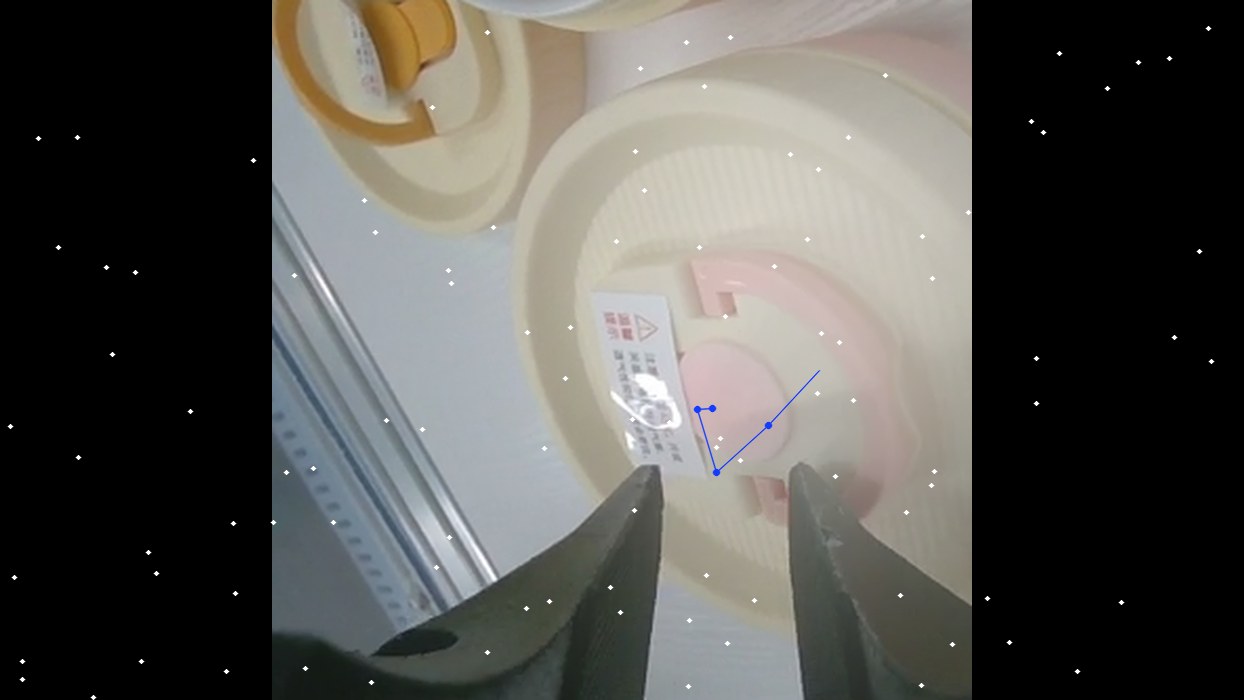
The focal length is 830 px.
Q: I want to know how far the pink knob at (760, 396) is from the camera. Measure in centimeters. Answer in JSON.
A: {"result_cm": 14.9}
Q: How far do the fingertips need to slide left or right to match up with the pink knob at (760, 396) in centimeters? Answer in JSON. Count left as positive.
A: {"left_cm": -0.7}
